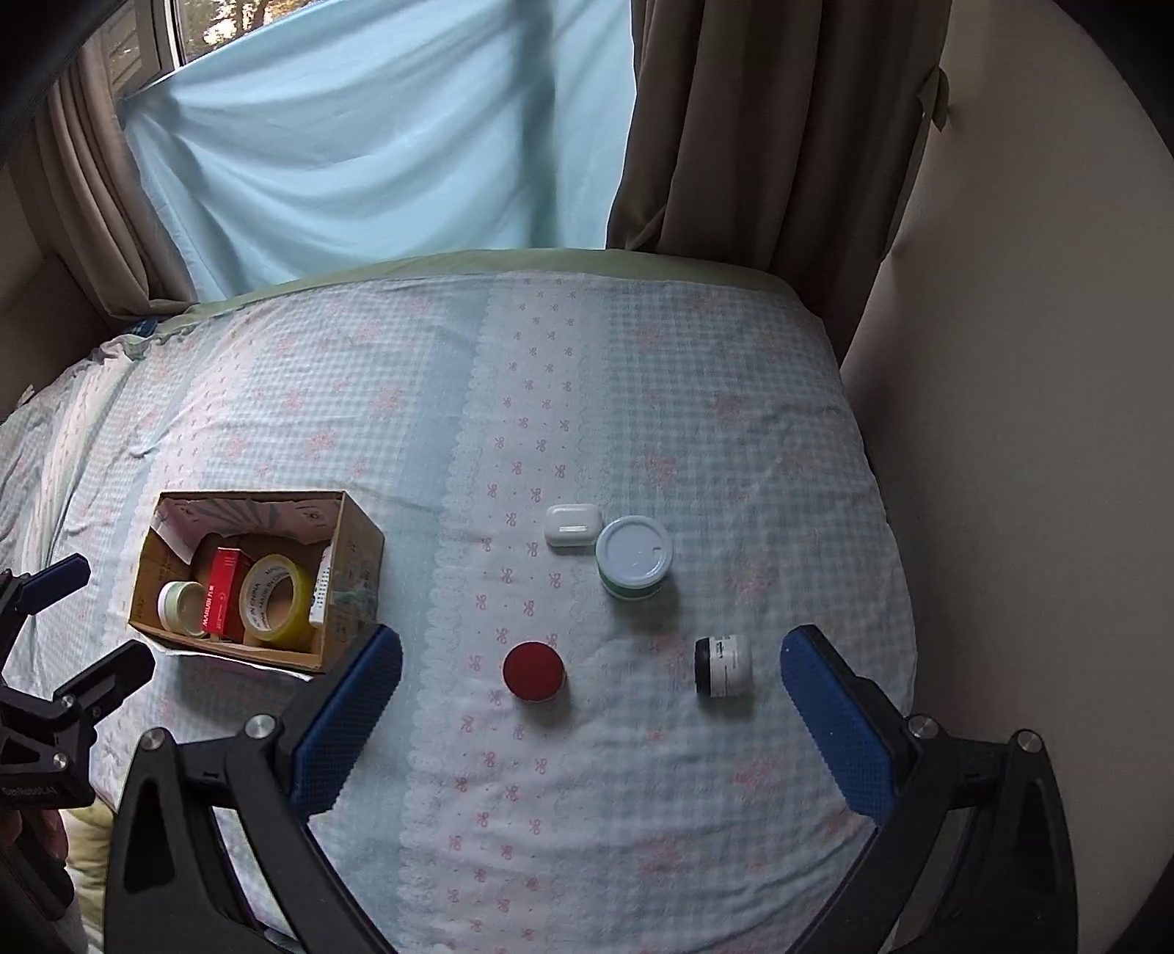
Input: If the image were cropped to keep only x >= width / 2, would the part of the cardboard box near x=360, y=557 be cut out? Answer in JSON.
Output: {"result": "yes"}
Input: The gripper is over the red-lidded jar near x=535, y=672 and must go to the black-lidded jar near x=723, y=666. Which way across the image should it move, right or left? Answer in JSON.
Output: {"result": "right"}
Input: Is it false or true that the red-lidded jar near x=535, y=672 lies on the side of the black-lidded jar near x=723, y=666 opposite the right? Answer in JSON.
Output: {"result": "true"}
